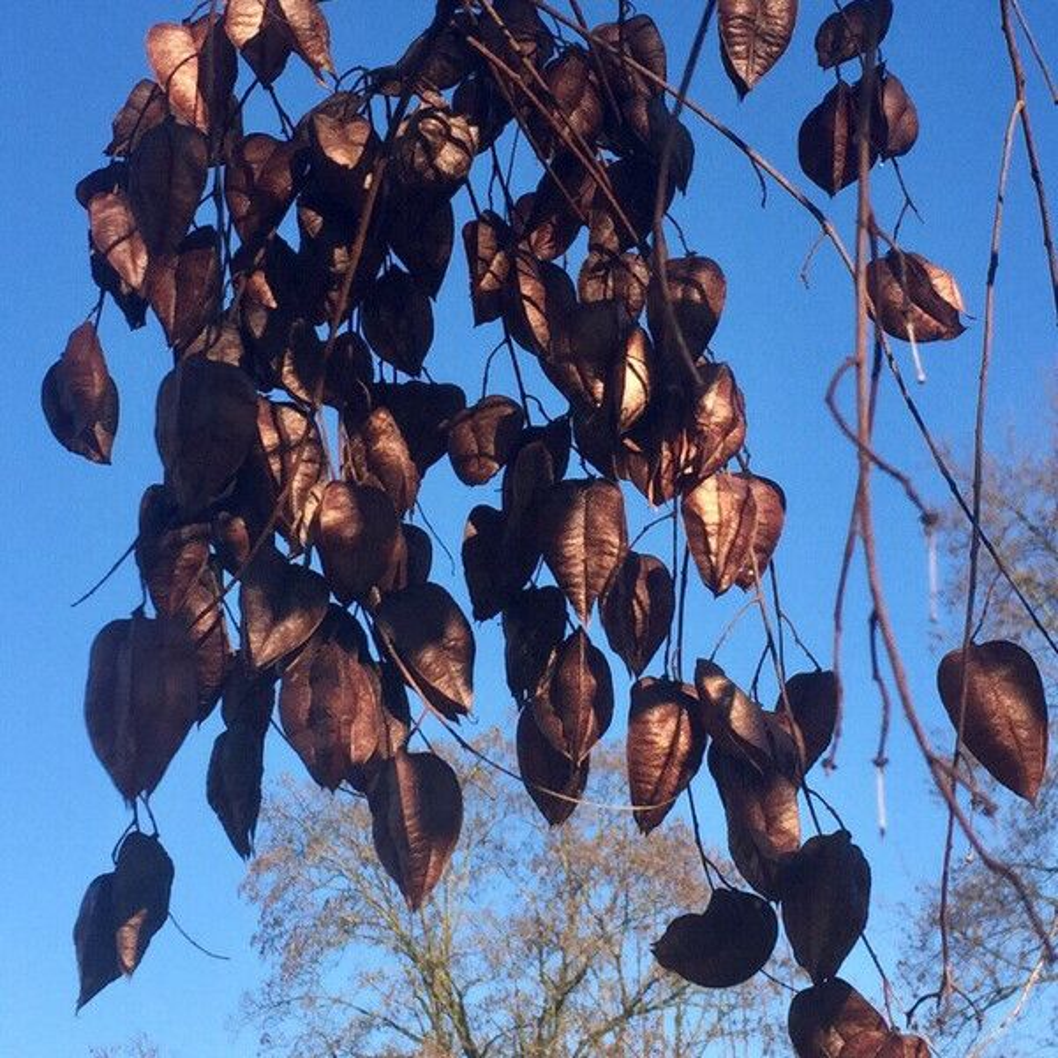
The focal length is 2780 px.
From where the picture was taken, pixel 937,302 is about 85cm away.
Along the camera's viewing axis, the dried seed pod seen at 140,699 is 73cm out.
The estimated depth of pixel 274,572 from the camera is 77cm.
